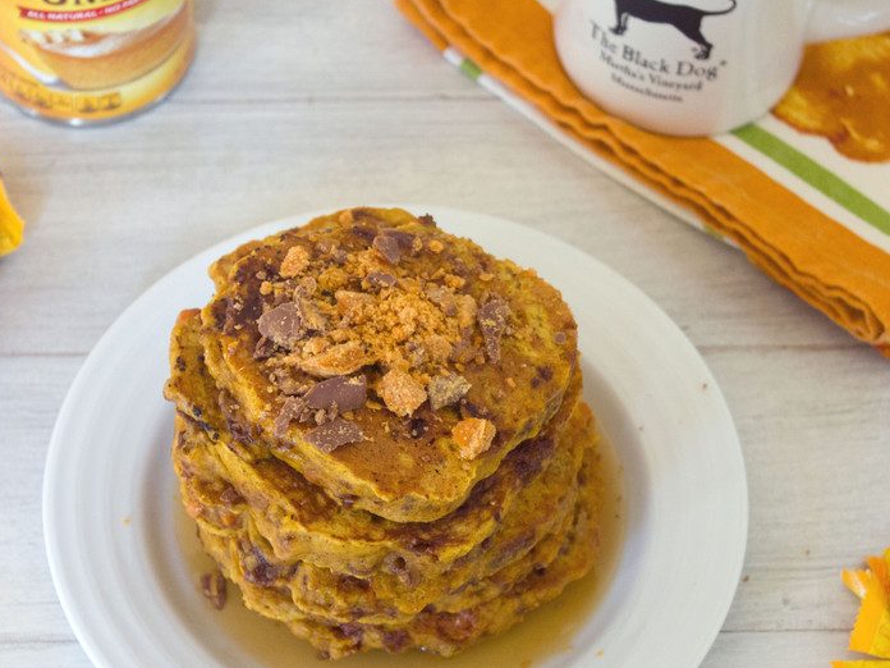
**What distance is the pancake at 356,529 from the camera at?
A. 1.067 m
B. 0.583 m
C. 0.318 m**
B.

**Say the depth of the top pancake at 386,357.
A. 0.580 m
B. 0.131 m
C. 0.275 m
D. 1.223 m**
A.

**From the top pancake at 386,357, how far is the stack of pancakes at 386,437?
A. 0.105 m
B. 0.049 m
C. 0.023 m
D. 0.011 m**
C.

